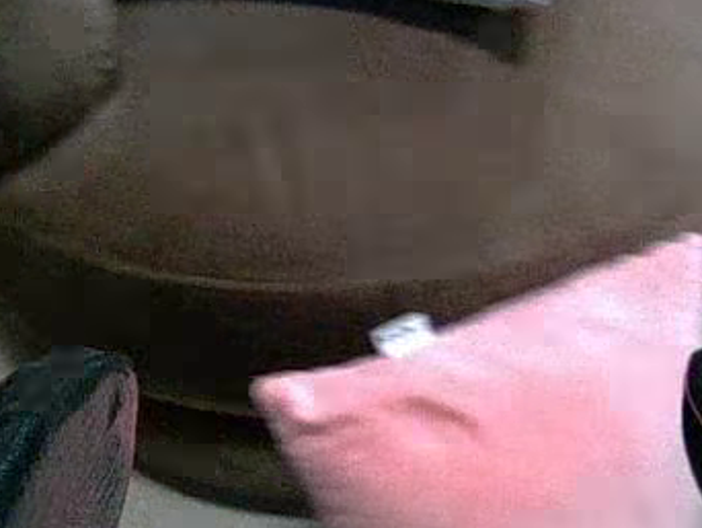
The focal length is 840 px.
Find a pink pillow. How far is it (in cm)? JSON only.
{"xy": [499, 481], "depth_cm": 46.1}
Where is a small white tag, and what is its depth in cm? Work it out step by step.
Position in the image: (409, 333)
Opposite edges: (378, 349), (431, 322)
Span in the image = sqrt((431 - 378)^2 + (349 - 322)^2) = 59 px
Physical span: about 3.6 cm
Depth = focal length * physical span / span in the image = 840 * 3.6 / 59 = 51.3 cm
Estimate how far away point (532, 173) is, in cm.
50.4
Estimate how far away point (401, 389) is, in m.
0.46
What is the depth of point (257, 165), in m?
0.51
